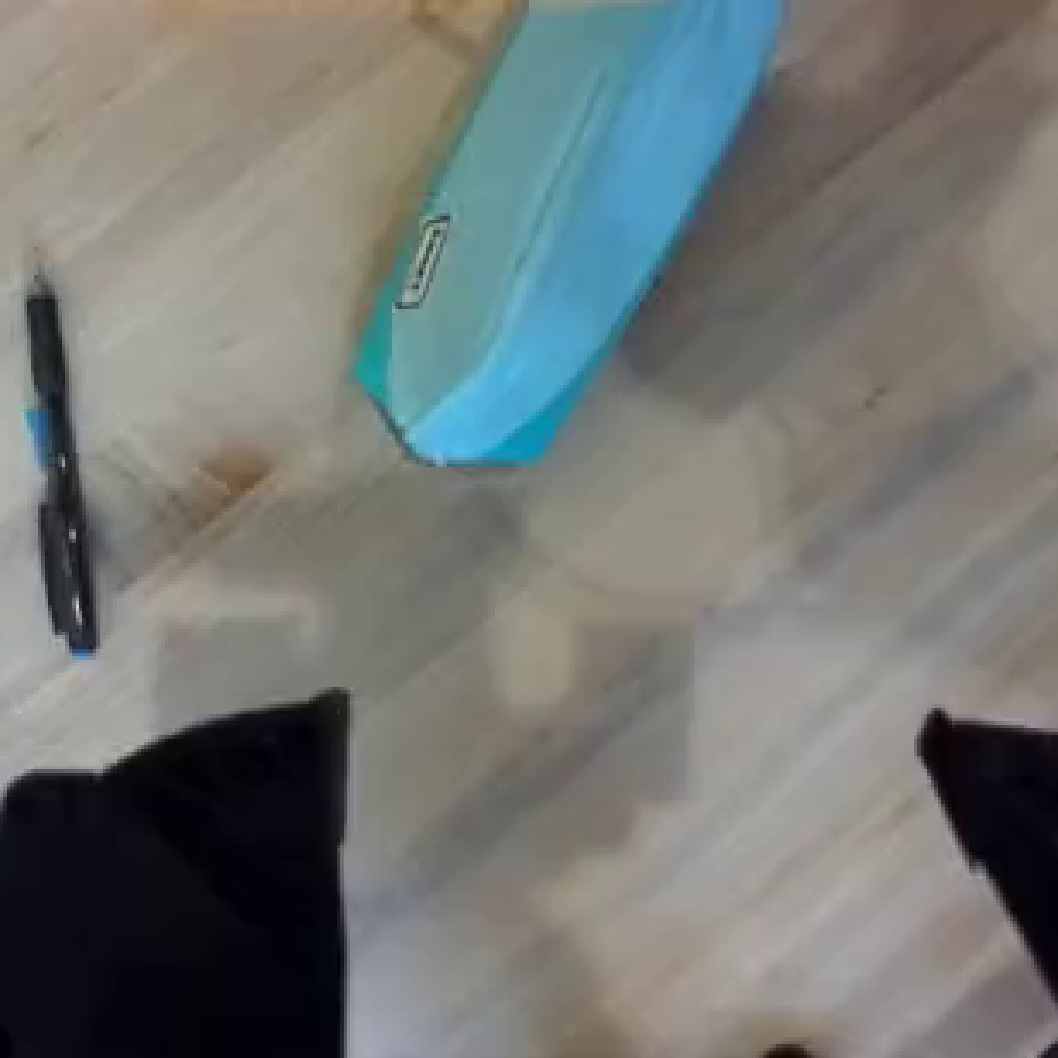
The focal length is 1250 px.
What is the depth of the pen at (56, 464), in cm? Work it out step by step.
True size ~ 13.3 cm
Edges: (38, 273), (74, 649)
Size in the image = sqrt((74 - 38)**2 + (649 - 273)**2) = 378 px
Distance from the camera = focal length * true size / size in the image = 1250 * 13.3 / 378 = 44.0 cm
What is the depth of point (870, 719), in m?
0.47
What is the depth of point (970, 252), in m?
0.47
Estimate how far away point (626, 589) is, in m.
0.46
